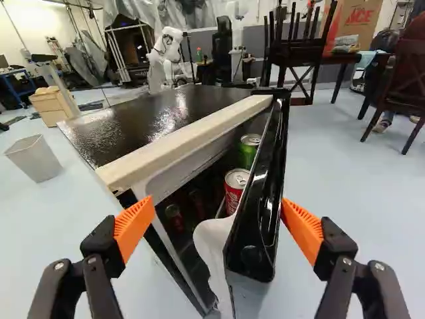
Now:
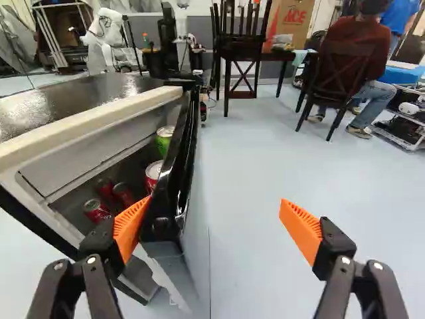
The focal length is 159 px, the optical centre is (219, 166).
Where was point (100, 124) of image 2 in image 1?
[214, 134]
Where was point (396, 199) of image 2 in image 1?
out of view
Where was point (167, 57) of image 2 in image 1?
[218, 68]
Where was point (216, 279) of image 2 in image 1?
[278, 304]
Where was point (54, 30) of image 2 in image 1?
[121, 49]
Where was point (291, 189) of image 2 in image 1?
[362, 209]
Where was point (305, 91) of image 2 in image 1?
[370, 96]
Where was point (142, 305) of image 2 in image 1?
[200, 316]
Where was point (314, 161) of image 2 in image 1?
[389, 177]
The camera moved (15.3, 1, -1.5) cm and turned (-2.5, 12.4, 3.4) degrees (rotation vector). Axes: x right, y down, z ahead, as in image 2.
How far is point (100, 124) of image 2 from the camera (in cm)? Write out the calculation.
Same point in image 1: (214, 134)
Lens distortion: small
Without the rotation = (214, 134) rotated by (2.5, -12.4, -3.4) degrees = (176, 127)
Shift in x = 176 - 100 = 76 px
Pixels from centre = 176 - 219 = -43 px
Depth = (focal length × move right - pixels from centre × move ahead) / shift = (159 × 15.3 - (-43) × (-1.5)) / 76 = (2432.7 - 64.5) / 76 = 2368.2 / 76 = 31.2 cm
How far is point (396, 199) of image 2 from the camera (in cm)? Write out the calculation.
Same point in image 1: out of view, so can't triangulate
Depth by eye ≈ 115.6 cm
